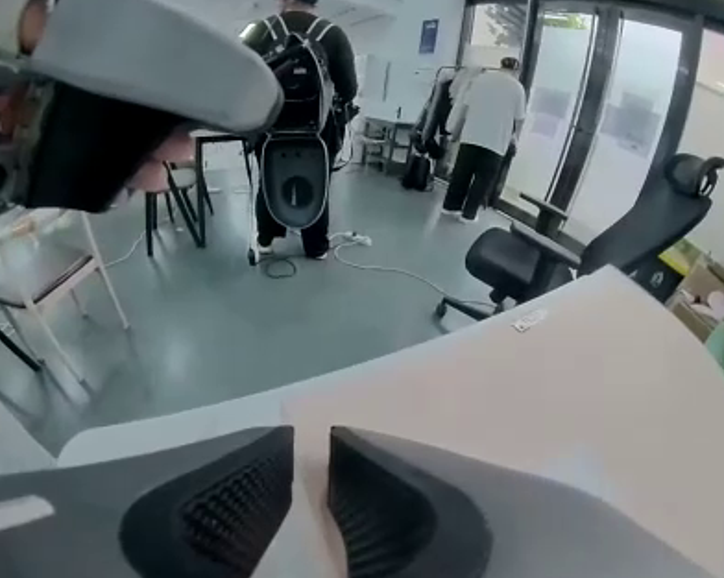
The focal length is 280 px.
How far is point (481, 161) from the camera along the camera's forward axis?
8.067 feet

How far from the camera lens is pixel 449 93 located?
265.6 centimetres

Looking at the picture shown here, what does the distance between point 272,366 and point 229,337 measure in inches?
9.97

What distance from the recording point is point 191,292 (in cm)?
127.4

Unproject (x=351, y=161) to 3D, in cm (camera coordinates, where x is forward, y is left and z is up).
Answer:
(381.5, 10.9, 183.4)

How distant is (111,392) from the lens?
765mm

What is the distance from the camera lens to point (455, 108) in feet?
8.18

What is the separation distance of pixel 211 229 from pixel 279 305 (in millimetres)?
979

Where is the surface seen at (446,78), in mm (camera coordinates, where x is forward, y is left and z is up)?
(2651, -1000, 2295)

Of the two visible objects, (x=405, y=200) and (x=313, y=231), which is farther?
(x=405, y=200)

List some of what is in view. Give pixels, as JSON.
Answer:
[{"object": "glass doors", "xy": [556, 100]}]

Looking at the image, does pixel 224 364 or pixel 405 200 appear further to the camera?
pixel 405 200

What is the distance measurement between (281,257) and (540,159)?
272.5 centimetres

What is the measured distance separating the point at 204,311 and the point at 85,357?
1.945ft

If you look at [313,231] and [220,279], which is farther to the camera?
[313,231]

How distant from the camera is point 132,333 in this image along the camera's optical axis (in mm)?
994

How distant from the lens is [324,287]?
4.907ft

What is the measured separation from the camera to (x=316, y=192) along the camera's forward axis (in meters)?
1.28
